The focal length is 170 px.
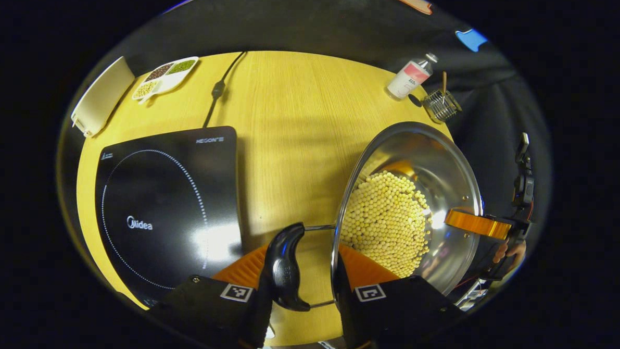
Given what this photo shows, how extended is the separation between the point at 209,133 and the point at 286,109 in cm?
15.0

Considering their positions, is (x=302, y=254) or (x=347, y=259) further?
(x=302, y=254)

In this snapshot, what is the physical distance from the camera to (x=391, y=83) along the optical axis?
1.136 ft

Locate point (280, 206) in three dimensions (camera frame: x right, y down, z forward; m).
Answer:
(-0.039, 0.047, 0.212)

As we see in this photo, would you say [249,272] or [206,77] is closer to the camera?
[249,272]

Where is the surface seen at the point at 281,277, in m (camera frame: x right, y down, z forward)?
(-0.019, 0.081, 0.093)

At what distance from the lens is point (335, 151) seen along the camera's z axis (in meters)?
0.264

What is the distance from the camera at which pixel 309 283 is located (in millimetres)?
184

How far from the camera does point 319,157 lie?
0.252m

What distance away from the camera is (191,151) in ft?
0.500

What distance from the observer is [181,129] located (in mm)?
205

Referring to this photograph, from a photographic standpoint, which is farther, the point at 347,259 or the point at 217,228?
the point at 217,228

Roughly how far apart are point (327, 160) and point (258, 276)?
20.6 centimetres

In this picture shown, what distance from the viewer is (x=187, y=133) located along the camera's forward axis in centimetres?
15.6

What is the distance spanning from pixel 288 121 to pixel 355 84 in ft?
0.783

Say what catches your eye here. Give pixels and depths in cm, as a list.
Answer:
- table (288,120): 26.1 cm
- cooktop (168,209): 12.7 cm

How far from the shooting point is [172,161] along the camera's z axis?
0.142m

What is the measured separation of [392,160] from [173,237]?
282 millimetres
